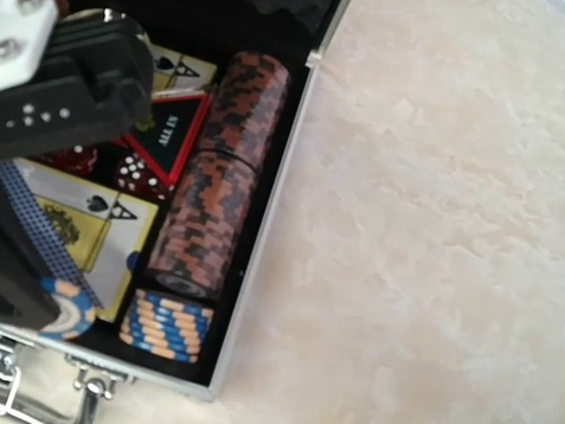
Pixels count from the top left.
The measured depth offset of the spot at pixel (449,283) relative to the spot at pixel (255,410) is 2.1 inches.
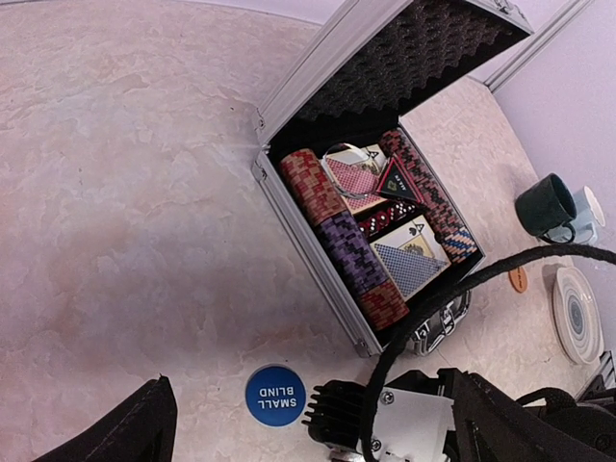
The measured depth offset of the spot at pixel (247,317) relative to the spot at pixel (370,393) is 4.9 inches.
